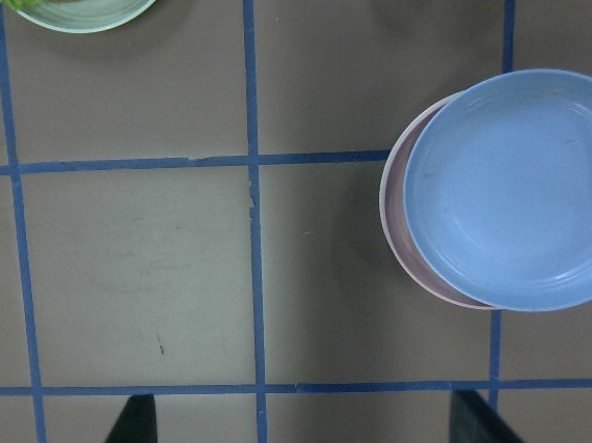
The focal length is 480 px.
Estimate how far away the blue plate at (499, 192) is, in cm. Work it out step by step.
Actual size ≈ 19.3 cm
Opposite edges: (498, 77), (498, 307)
Apparent size = 307 − 77 = 230 px
Distance from the camera = focal length × actual size / apparent size = 480 × 19.3 / 230 = 40.3 cm
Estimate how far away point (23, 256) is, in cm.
50.1
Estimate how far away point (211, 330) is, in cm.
50.2
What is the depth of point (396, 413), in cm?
50.7
